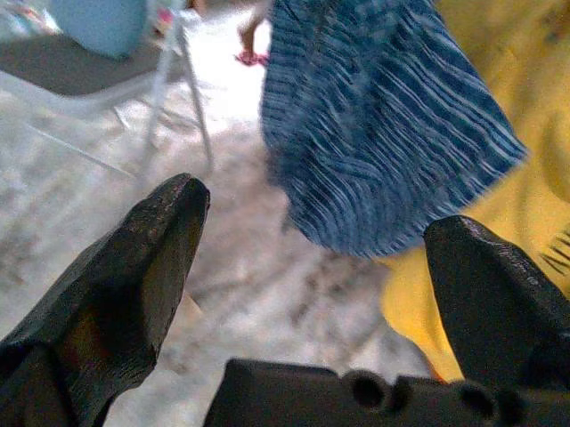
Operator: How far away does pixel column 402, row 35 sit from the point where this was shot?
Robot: ~30.0 cm
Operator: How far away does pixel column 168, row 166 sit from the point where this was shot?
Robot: ~121.6 cm
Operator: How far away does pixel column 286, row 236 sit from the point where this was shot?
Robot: ~107.1 cm
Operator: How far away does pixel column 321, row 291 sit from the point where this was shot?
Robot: ~95.9 cm
